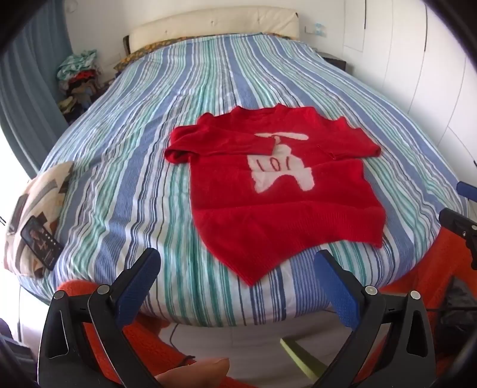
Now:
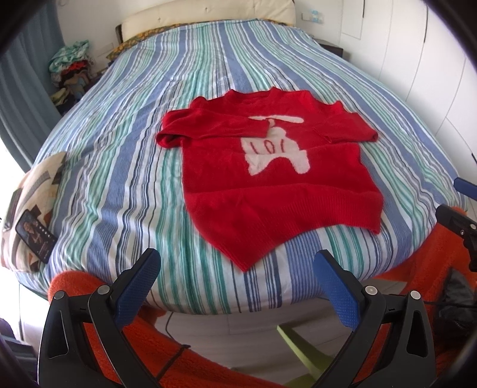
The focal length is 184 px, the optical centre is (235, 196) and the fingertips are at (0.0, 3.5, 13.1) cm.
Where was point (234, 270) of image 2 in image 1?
[240, 285]
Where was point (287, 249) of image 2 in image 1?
[292, 265]
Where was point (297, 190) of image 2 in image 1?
[302, 207]
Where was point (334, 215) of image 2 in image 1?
[337, 231]
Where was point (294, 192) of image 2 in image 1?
[299, 210]
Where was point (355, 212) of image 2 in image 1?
[358, 228]
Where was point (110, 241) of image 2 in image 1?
[118, 253]
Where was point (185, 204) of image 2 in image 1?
[193, 220]
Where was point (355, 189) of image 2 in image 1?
[358, 206]
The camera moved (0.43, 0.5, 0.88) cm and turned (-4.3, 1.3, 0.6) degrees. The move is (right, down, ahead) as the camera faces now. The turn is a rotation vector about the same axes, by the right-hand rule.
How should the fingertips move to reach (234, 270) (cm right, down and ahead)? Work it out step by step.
Match in image 1: (240, 285)
Lens distortion: small
Corrected for the turn = (240, 285) rotated by (4.3, -1.3, -0.6) degrees = (237, 268)
Parallax in x = 237 - 234 = 3 px, too small to triangulate
Estimated depth ~ 22.1 cm
Right of the camera ~ -0.2 cm
Down from the camera ~ 9.4 cm
Offset = (right, down, depth) - fingertips = (-0.2, 9.4, 22.1) - (0.0, 3.5, 13.1) = (-0.2, 5.9, 9.0) cm
If I closed now, would that point be between the fingertips? no
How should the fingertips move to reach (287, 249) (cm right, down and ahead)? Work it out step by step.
Match in image 1: (292, 265)
Lens distortion: small
Corrected for the turn = (292, 265) rotated by (4.3, -1.3, -0.6) degrees = (287, 249)
Parallax in x = 287 - 287 = 0 px, too small to triangulate
Estimated depth ~ 23.1 cm
Right of the camera ~ 6.9 cm
Down from the camera ~ 7.1 cm
Offset = (right, down, depth) - fingertips = (6.9, 7.1, 23.1) - (0.0, 3.5, 13.1) = (6.9, 3.6, 10.0) cm
If I closed now, would that point be between the fingertips? no
